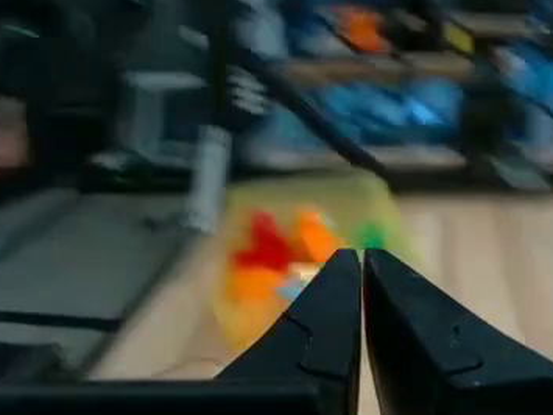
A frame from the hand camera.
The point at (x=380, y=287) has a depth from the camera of 3.4 inches.
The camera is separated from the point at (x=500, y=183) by 26.4 inches.
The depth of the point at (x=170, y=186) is 32.5 inches.
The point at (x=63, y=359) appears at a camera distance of 18.8 inches.
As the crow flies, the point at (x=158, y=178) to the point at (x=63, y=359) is 16.1 inches.
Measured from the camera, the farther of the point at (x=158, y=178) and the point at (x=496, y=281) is the point at (x=158, y=178).
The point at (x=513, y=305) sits 17.8 inches from the camera.
